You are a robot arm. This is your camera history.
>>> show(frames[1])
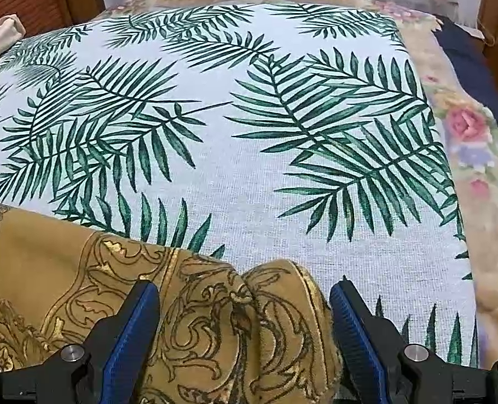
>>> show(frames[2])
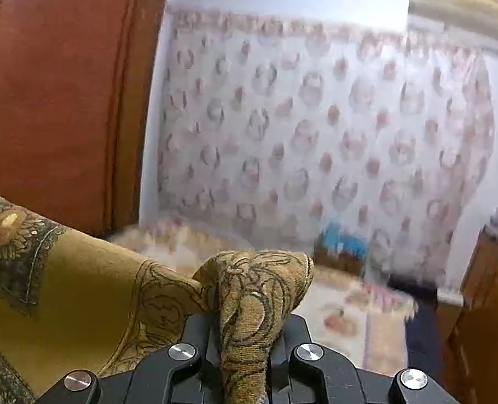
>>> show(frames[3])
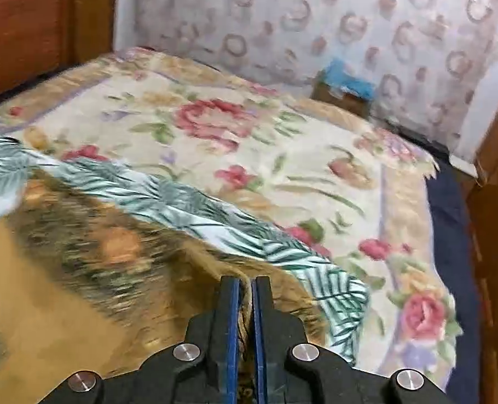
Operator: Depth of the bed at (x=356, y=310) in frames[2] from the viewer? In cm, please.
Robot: Around 128.4 cm
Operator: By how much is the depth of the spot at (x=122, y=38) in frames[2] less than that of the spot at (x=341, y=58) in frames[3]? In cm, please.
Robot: 38.1 cm
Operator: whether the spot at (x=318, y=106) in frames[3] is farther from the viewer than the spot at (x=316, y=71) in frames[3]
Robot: Nope
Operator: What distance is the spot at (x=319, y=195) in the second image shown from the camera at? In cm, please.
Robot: Around 221.3 cm
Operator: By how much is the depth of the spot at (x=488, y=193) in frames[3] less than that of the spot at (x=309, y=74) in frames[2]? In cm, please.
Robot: 60.5 cm
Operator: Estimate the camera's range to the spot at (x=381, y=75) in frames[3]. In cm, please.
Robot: Around 168.5 cm
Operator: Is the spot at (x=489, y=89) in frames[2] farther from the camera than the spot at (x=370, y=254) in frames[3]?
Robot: Yep
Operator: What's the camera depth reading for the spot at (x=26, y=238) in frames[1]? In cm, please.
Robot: Around 13.8 cm
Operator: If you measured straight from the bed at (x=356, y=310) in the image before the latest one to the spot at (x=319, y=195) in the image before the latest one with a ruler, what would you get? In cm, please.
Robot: Around 104.6 cm
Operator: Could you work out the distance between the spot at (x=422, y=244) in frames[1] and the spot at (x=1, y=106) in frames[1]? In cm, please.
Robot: Around 38.0 cm
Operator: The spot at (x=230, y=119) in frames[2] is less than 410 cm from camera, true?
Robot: Yep
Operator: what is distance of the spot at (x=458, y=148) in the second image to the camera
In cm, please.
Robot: Around 182.6 cm
